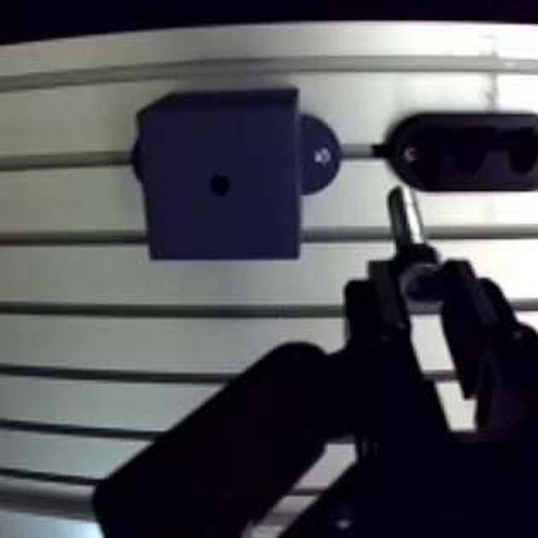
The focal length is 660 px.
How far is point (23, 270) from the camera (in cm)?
40.3
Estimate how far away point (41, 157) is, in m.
0.384
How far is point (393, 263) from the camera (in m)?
0.174
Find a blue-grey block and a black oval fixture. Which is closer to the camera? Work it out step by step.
Blue-grey block: at (216, 229), depth ≈ 31.3 cm
Black oval fixture: at (479, 154), depth ≈ 35.1 cm
Compare the depths: 31.3 < 35.1
Closer to the camera: blue-grey block
